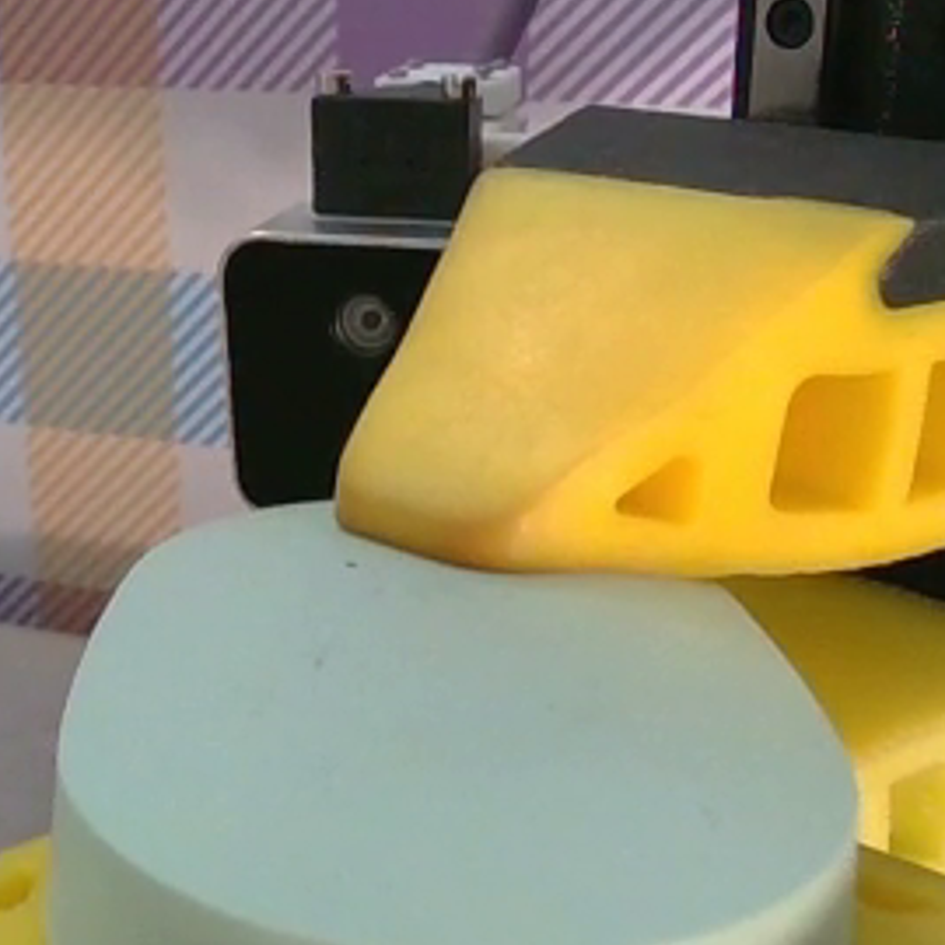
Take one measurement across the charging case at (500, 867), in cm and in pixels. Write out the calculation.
Real size ≈ 3.7 cm
Endpoints: (54, 867), (852, 867)
Size in pixels = 852 - 54 = 798 px
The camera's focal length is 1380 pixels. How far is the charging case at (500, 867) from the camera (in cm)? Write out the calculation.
Depth = focal length * real size / size in pixels = 1380 * 3.7 / 798 = 6.4 cm
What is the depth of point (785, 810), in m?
0.07
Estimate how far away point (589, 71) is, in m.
0.58
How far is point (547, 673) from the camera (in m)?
0.07
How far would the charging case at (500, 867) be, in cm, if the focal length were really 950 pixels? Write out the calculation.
Depth = focal length * real size / size in pixels = 950 * 3.7 / 798 = 4.4 cm
